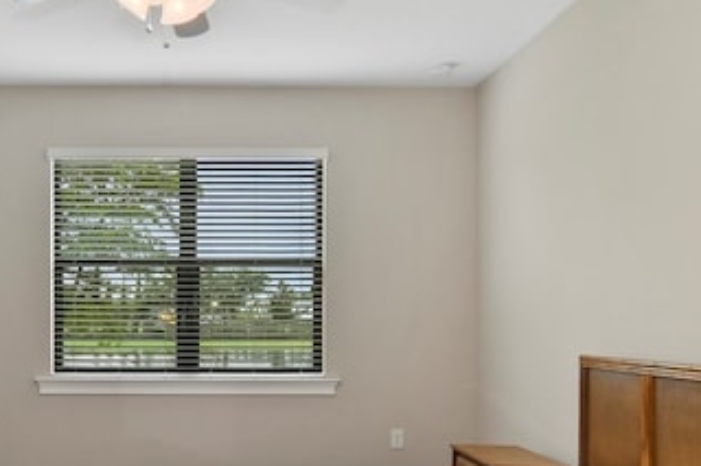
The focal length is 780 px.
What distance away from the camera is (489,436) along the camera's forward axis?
15.8 feet

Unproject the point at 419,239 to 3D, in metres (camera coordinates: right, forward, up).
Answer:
(0.44, 5.19, -0.05)

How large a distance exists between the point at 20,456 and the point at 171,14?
340 cm

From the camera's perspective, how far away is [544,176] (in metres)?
4.18

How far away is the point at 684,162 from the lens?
2959 mm

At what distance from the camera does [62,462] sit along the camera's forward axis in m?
4.75

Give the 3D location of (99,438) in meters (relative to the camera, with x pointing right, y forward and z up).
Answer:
(-1.62, 4.78, -1.32)

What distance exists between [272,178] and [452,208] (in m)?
1.20

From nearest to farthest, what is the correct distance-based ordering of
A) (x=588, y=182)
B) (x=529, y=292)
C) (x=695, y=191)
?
1. (x=695, y=191)
2. (x=588, y=182)
3. (x=529, y=292)

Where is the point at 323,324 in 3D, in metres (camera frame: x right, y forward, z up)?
(-0.18, 5.05, -0.61)

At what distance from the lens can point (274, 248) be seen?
16.7 ft

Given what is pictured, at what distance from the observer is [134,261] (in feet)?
16.2

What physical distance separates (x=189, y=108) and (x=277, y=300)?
1.36 m

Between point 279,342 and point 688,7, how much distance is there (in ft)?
9.94

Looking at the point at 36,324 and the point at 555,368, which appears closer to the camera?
the point at 555,368

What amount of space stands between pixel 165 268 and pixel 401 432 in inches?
73.9

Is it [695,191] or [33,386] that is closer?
[695,191]

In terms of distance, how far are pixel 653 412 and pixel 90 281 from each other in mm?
3452

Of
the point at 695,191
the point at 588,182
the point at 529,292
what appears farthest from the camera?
the point at 529,292

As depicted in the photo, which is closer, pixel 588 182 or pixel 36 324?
pixel 588 182

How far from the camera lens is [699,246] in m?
2.84

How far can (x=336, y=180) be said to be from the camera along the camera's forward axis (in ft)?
16.9

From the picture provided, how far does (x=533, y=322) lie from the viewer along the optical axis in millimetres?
4282
